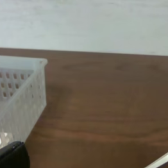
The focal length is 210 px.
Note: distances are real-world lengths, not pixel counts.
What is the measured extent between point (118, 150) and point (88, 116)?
9.3cm

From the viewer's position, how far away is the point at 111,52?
0.617 meters

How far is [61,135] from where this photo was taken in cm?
34.7

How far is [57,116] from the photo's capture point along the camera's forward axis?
1.268ft

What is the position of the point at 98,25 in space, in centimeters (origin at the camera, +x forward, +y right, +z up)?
(58.0, 4.1, 16.3)

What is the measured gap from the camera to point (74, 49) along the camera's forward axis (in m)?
0.632

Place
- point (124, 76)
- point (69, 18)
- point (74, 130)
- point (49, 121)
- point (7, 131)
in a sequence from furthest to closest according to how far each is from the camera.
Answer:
1. point (69, 18)
2. point (124, 76)
3. point (49, 121)
4. point (74, 130)
5. point (7, 131)

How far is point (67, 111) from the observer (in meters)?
0.396

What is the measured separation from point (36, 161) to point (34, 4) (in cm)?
42.6

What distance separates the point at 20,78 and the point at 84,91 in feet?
0.421

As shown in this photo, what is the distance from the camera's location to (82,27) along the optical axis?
1.942ft

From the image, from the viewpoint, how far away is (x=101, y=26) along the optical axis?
22.82 inches

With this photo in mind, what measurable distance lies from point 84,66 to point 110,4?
0.177 m

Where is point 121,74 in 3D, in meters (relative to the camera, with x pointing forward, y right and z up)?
(0.507, 0.093, 0.023)

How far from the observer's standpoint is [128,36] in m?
0.581

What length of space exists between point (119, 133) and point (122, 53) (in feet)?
1.072

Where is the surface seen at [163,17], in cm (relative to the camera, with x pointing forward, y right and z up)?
(53.3, 21.5, 18.2)

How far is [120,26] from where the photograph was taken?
0.570 m

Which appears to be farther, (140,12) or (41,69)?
(140,12)

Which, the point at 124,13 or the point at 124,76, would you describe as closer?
the point at 124,76

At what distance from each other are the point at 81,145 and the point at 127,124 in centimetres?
9.0

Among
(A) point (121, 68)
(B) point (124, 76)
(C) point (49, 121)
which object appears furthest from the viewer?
(A) point (121, 68)

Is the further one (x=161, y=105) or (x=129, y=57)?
(x=129, y=57)
